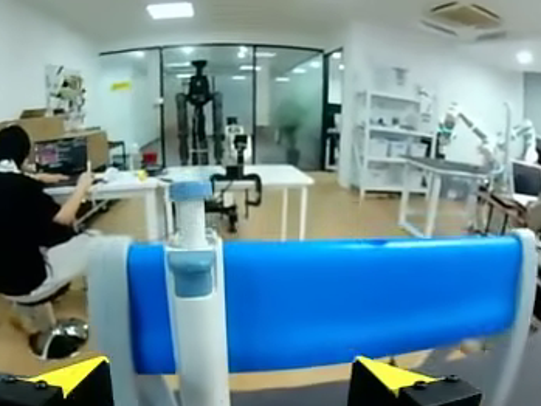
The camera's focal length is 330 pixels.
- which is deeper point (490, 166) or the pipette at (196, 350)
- point (490, 166)
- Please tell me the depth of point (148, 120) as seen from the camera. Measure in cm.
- 538.5 cm
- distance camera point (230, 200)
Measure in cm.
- 312.9 cm
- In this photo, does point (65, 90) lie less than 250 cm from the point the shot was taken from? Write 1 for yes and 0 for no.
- 0
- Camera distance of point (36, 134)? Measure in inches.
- 104.6 in
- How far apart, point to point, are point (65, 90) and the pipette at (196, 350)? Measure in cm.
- 471.9 cm
